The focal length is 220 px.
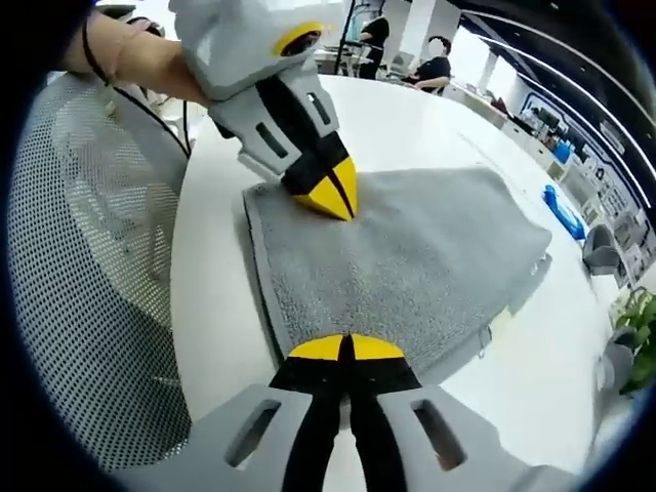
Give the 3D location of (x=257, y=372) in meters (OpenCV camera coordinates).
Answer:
(-0.048, 0.078, 0.101)

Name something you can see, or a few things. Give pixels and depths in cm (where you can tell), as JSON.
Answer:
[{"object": "mesh chair", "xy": [92, 257]}, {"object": "towel", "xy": [410, 267], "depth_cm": 15.8}]

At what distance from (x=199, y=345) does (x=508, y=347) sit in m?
0.24

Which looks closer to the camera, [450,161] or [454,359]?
[454,359]

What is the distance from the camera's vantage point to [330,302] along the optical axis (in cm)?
13.3

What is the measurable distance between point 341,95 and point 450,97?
124.40 inches

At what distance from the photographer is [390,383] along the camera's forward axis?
0.06m

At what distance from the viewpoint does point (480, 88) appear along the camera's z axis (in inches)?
144.23

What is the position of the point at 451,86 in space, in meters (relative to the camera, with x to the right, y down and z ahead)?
(1.669, -2.286, 2.336)

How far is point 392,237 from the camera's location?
0.565 feet

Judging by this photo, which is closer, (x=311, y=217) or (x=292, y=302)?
(x=292, y=302)

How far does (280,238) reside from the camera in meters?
0.15

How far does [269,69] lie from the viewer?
0.09 metres

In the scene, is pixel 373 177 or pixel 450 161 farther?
pixel 450 161

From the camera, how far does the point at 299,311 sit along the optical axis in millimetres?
125

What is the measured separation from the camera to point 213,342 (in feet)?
0.34

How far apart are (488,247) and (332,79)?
2.234 ft

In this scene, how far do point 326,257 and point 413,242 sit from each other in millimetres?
74
